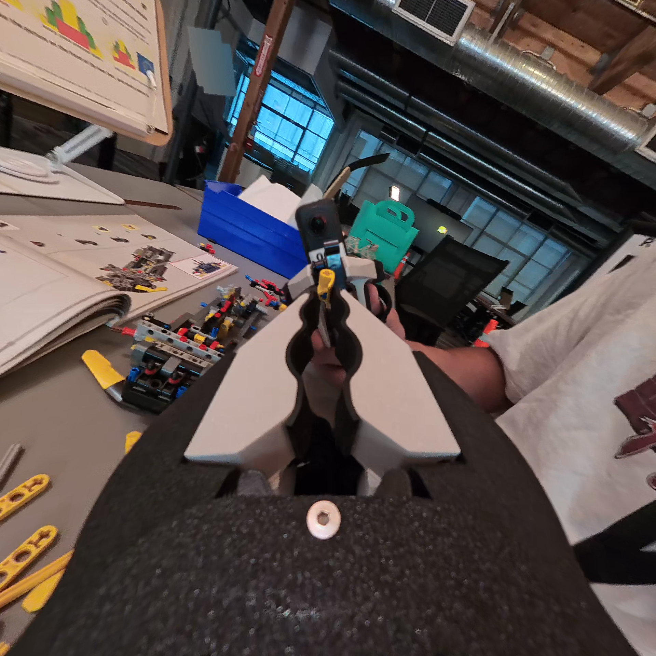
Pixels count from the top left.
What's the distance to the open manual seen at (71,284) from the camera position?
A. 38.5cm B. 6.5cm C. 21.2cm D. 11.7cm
C. 21.2cm
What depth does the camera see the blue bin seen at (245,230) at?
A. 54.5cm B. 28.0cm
A. 54.5cm
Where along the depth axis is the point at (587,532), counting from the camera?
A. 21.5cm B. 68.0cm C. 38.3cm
A. 21.5cm
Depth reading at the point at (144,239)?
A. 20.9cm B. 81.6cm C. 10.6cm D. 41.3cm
D. 41.3cm
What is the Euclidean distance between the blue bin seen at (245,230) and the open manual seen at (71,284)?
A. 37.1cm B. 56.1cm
A. 37.1cm
